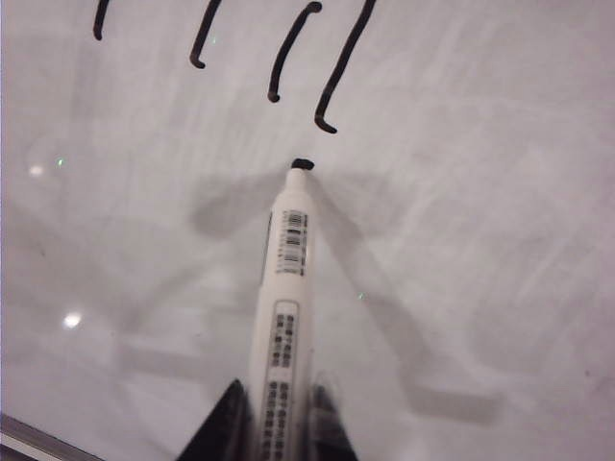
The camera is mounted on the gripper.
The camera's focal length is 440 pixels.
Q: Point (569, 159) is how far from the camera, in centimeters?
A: 14.0
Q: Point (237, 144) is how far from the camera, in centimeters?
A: 16.0
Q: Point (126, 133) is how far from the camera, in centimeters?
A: 16.7
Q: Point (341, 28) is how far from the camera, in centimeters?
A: 13.5
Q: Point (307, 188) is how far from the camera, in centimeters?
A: 16.2
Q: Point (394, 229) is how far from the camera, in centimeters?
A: 16.3
